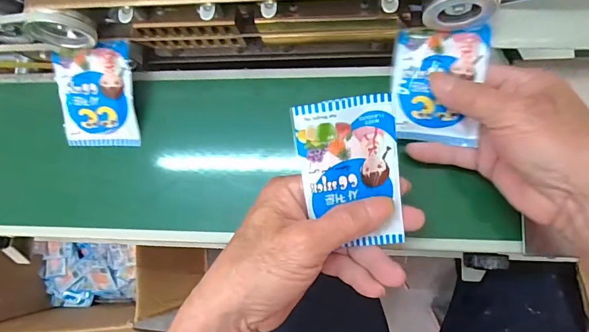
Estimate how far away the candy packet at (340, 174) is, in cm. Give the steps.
Endpoints: (343, 97), (357, 246)
True span: about 9.8 cm
Span in pixels = sqrt((357 - 343)^2 + (246 - 97)^2) = 150 px
Focal length: about 410 px
Distance = focal length * true span / span in pixels = 410 * 9.8 / 150 = 26.8 cm
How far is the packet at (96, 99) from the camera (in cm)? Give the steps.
Endpoints: (99, 42), (99, 146)
True span: about 9.0 cm
Span in pixels = 146 - 42 = 104 px
Distance = focal length * true span / span in pixels = 410 * 9.0 / 104 = 35.5 cm
